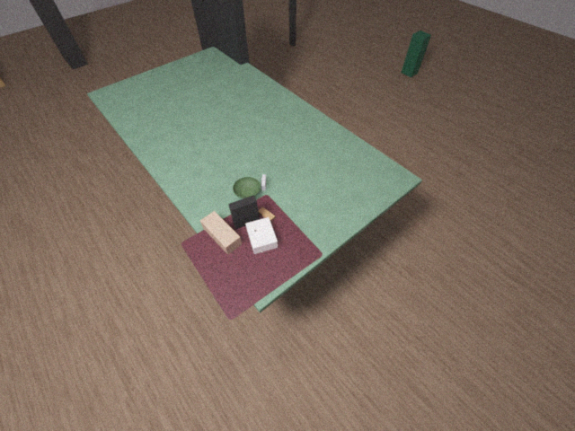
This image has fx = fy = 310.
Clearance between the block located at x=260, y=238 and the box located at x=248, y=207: 19 mm
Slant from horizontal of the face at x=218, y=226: 0 degrees
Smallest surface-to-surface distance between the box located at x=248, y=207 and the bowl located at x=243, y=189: 73 mm
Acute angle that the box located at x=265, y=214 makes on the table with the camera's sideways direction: 42 degrees
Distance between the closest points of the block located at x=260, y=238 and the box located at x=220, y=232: 34 mm
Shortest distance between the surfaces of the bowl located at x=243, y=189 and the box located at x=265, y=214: 59 mm
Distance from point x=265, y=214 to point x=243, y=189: 172 mm
